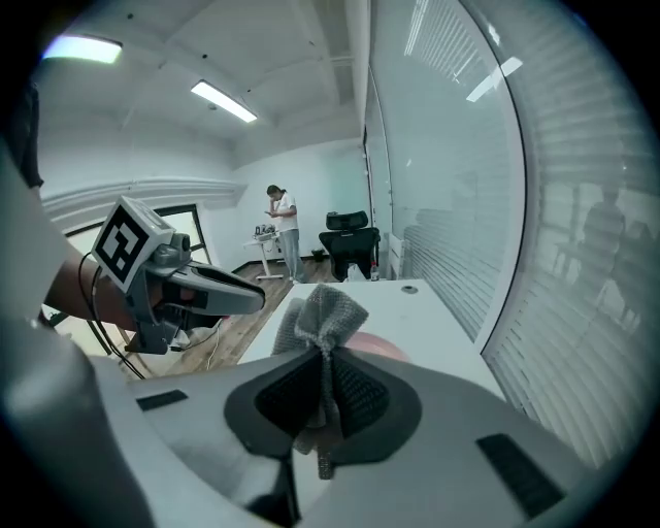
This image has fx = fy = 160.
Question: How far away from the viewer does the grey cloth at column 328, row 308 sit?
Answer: It's roughly 0.11 meters from the lens.

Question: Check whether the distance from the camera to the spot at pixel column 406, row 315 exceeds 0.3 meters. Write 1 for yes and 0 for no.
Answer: 1

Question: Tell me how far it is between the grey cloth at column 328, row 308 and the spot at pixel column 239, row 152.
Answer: Roughly 4.37 meters.

